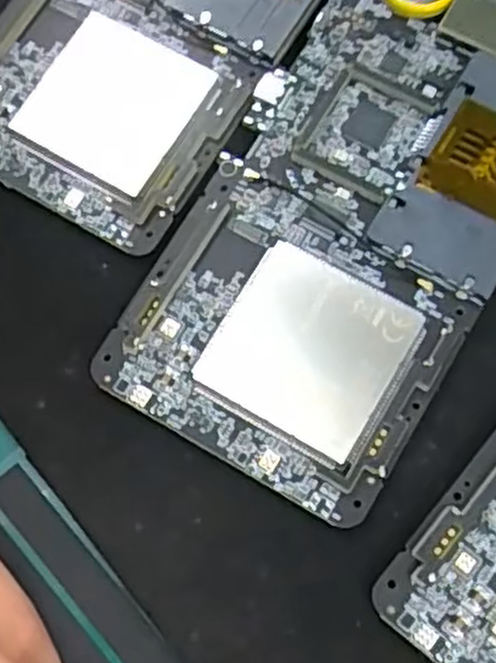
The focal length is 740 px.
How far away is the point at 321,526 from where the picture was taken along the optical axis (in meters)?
0.163

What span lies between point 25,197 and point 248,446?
0.286 ft

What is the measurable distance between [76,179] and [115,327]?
4.1cm

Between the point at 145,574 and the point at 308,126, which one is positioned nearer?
the point at 145,574

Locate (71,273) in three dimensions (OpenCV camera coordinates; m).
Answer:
(-0.044, -0.014, 0.188)

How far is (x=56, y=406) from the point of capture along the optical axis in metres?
0.178

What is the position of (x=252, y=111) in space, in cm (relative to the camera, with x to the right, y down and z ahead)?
(0.1, -5.4, 19.1)

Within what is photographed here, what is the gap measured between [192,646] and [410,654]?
0.048m

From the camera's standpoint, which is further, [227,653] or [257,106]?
[257,106]

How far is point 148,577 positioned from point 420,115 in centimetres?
12.8

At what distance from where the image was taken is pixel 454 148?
7.13 inches

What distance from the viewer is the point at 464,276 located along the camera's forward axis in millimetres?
172

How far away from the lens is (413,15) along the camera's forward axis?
7.61 inches

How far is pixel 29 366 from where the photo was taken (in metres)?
0.182

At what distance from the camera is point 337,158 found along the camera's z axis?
0.187 meters

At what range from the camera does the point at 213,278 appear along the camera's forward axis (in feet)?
0.592

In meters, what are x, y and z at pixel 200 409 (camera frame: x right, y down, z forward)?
(-0.011, 0.018, 0.171)

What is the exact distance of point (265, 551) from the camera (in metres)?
0.163

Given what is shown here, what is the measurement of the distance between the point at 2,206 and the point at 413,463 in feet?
0.399

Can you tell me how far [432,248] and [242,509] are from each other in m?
0.074

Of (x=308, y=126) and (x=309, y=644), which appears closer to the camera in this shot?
(x=309, y=644)
